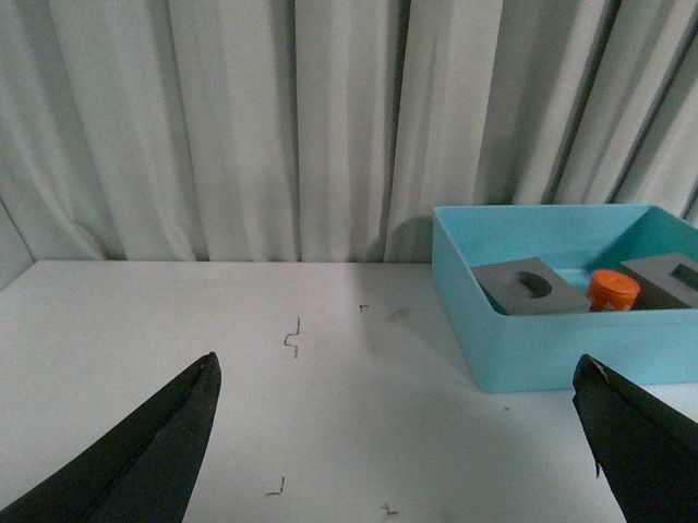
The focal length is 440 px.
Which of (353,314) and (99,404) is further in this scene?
(353,314)

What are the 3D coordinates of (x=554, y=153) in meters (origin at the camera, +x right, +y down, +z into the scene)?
(0.264, -0.148, 0.556)

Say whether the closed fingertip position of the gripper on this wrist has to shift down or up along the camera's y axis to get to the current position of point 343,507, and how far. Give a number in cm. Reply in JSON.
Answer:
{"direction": "down", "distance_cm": 16.4}

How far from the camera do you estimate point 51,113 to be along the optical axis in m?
0.511

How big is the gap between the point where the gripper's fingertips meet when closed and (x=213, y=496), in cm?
30.7

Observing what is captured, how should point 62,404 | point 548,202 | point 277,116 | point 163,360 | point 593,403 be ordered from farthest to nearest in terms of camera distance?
1. point 548,202
2. point 277,116
3. point 163,360
4. point 62,404
5. point 593,403

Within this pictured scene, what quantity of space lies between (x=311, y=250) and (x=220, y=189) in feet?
0.490

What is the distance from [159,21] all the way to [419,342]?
450 mm

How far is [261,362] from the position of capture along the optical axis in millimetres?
467

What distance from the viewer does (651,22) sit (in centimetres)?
46.5

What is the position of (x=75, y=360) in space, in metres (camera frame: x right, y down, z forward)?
(-0.295, 0.100, 0.466)

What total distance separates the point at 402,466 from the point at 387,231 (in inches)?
12.89

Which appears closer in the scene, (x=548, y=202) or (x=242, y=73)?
(x=242, y=73)

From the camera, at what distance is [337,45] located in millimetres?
464

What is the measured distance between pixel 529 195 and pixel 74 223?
623mm

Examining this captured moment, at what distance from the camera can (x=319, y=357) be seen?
0.475m

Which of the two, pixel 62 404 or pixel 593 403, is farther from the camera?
pixel 62 404

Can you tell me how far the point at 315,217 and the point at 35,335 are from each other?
1.183ft

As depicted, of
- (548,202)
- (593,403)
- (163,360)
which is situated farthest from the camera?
(548,202)

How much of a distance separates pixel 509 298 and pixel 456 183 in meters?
0.189

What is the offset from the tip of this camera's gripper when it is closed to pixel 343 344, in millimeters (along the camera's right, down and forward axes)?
(-15, 65, 391)

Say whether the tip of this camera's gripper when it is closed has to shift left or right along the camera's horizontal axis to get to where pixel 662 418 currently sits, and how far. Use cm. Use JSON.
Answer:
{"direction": "right", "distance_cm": 4.7}

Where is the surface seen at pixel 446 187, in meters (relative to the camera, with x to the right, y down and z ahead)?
(0.127, -0.104, 0.567)

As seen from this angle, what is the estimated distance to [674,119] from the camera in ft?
1.715

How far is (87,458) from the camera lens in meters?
0.068

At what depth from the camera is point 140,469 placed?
69 mm

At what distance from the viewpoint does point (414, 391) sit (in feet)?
1.429
